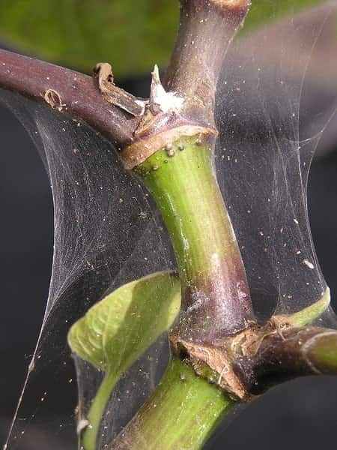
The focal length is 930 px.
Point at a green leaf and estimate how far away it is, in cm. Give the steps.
Location: (126, 322)
Edge pixels: (80, 356), (179, 283)
Apparent size = √((179 - 80)² + (356 - 283)²) = 123 px
Physical size ≈ 1.9 cm
Distance from the camera = focal length × physical size / apparent size = 930 × 1.9 / 123 = 14.4 cm
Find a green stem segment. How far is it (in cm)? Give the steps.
Location: (199, 240)
Edge pixels: (175, 142), (222, 339)
Apparent size = √((222 - 175)² + (339 - 142)²) = 203 px
Physical size ≈ 2.8 cm
Distance from the camera = focal length × physical size / apparent size = 930 × 2.8 / 203 = 12.8 cm
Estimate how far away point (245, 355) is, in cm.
12.5
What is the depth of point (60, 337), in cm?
17.0
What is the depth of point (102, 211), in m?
0.167
